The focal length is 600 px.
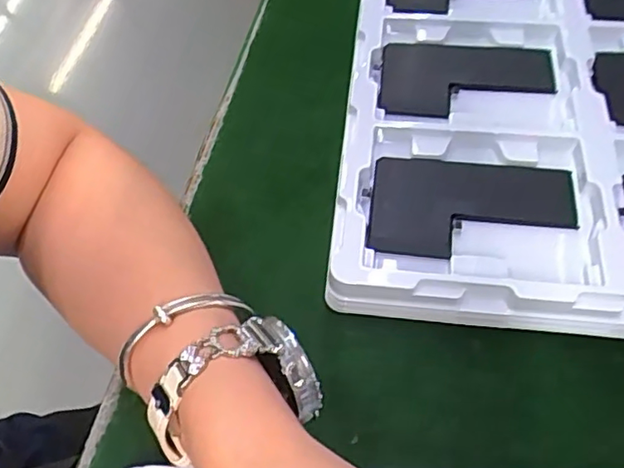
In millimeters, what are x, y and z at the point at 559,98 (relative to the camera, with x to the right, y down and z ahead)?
(149, -81, 363)

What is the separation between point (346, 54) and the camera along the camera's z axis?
1.338ft

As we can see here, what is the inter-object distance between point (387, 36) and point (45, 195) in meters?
0.237

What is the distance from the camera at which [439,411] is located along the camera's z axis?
0.938 ft

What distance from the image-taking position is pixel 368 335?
0.310m

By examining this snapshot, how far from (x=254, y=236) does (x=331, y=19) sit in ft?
0.602

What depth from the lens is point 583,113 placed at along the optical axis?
0.349 m

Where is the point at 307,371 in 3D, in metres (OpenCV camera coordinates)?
(-0.002, 0.053, 0.235)

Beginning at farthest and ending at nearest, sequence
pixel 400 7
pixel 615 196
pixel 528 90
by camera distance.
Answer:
pixel 400 7
pixel 528 90
pixel 615 196

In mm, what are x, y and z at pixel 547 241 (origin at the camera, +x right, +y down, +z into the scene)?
(120, 4, 309)

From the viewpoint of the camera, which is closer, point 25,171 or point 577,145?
point 25,171

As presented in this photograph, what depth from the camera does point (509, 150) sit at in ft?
1.120

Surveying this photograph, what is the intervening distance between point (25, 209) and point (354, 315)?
173mm

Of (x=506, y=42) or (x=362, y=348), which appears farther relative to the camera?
(x=506, y=42)

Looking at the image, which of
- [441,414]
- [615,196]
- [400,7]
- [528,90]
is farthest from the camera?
[400,7]

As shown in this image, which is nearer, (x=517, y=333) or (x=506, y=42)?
(x=517, y=333)

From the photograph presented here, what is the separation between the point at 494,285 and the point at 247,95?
0.221 m

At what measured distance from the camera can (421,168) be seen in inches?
13.40

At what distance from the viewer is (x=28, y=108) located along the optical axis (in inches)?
12.06

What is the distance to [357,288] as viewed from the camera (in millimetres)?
294

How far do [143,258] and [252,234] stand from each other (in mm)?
86

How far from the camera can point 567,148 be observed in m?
0.339

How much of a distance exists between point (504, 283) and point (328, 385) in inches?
3.84
